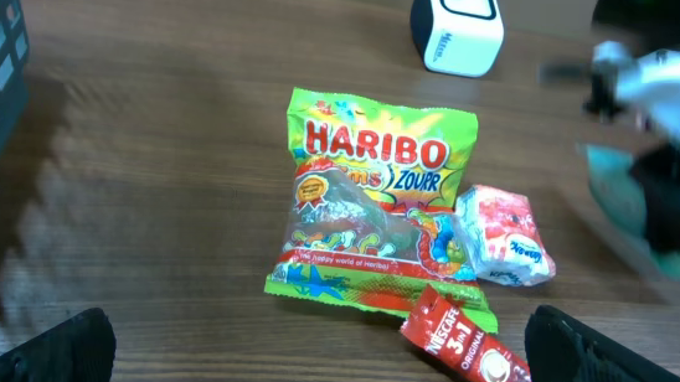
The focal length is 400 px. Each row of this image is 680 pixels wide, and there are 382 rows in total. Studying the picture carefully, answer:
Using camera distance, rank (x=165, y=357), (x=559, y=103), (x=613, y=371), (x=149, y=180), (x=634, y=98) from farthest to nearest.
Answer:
(x=559, y=103) → (x=149, y=180) → (x=634, y=98) → (x=165, y=357) → (x=613, y=371)

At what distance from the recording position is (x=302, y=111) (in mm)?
304

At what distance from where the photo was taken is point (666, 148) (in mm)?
234

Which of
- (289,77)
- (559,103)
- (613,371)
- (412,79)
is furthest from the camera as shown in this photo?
(559,103)

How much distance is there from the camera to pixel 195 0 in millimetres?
468

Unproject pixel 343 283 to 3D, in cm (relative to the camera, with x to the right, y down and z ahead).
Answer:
(0.2, 5.4, 23.6)

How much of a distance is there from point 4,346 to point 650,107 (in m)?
0.36

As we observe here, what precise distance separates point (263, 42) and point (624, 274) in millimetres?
402

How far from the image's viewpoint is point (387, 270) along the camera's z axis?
0.24 m

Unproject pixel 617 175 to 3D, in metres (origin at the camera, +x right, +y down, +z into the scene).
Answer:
(0.171, -0.010, 0.253)

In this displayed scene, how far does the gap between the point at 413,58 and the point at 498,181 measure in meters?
0.20

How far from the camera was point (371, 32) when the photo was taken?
0.52 meters

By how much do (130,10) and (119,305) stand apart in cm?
34.6

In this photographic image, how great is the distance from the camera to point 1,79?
0.23m

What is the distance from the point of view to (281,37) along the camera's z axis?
0.45 metres

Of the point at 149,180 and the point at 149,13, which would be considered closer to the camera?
the point at 149,180

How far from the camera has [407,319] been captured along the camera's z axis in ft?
0.75

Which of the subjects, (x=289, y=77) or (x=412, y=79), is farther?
(x=412, y=79)

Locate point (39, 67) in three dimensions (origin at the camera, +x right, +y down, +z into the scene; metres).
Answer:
(-0.255, -0.105, 0.327)

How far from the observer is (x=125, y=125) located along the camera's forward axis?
307mm

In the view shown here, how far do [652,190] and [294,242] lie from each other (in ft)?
0.67

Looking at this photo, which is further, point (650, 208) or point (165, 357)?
point (650, 208)

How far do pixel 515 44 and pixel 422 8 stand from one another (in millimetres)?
198
